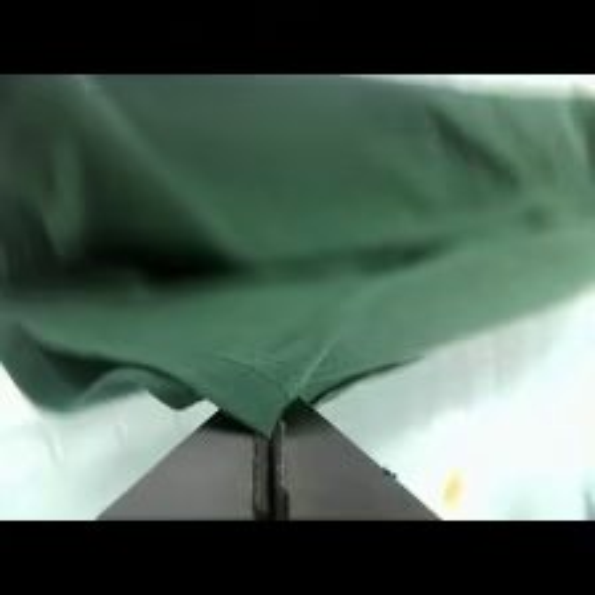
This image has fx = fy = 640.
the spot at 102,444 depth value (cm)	31.0
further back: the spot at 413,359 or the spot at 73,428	spot at 413,359
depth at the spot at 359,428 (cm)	44.6
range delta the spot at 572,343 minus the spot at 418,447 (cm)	18.8
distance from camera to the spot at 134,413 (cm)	32.1
